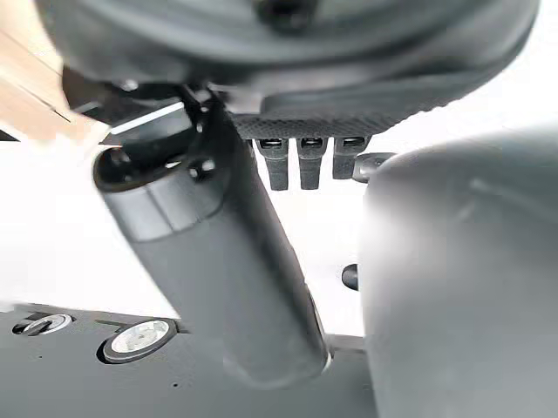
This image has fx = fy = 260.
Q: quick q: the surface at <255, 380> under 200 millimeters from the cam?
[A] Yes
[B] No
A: A
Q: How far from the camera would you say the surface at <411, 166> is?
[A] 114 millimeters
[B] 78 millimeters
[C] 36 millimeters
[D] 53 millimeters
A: A
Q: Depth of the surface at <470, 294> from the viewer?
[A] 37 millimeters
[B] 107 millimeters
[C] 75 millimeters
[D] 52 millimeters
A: C
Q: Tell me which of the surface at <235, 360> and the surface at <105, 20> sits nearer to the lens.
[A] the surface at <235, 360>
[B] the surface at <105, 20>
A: B
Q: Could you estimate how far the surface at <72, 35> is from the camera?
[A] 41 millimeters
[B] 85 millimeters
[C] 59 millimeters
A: A
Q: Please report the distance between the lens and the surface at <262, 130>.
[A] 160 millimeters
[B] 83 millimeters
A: B
